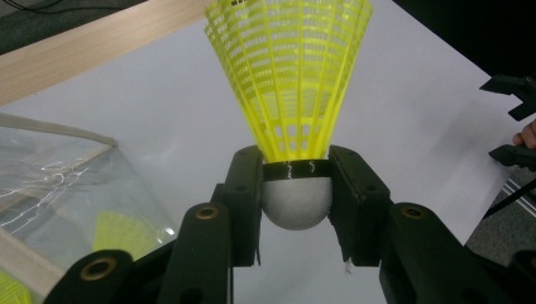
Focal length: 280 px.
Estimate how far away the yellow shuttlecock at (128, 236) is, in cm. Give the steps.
Actual span ≈ 6.7 cm
Edges: (97, 229), (158, 243)
Apparent span = √((158 − 97)² + (243 − 229)²) = 63 px
Depth = focal length × actual span / apparent span = 280 × 6.7 / 63 = 29.8 cm
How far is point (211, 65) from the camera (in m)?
0.40
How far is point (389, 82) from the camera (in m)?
0.45
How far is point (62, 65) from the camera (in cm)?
38.5
